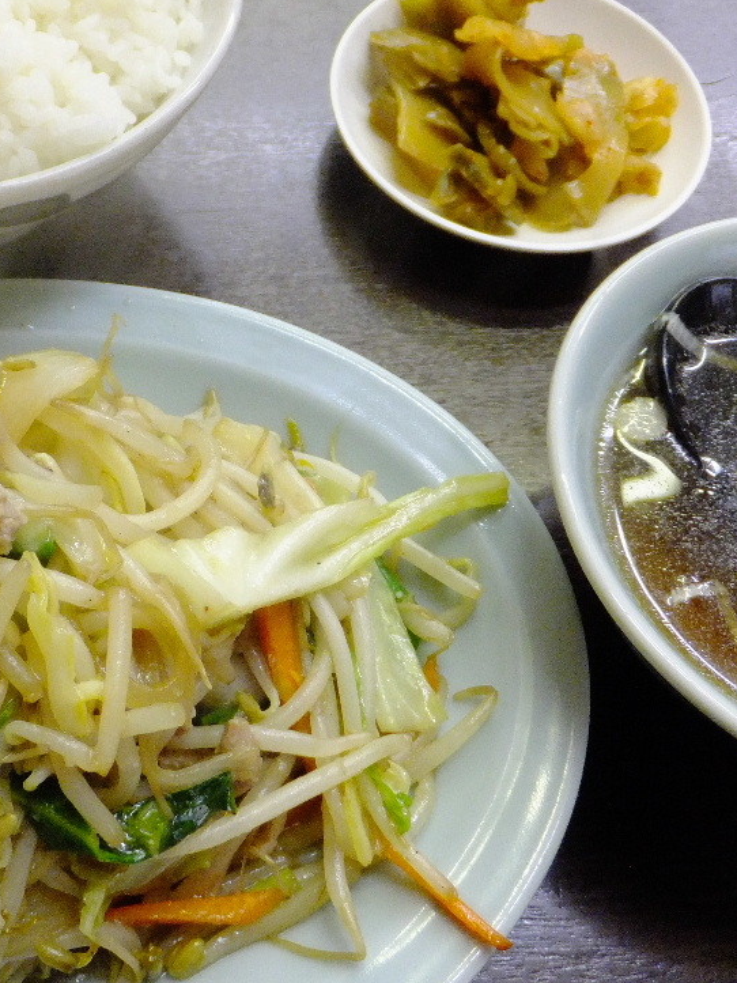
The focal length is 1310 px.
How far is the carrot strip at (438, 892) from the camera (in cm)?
24.8
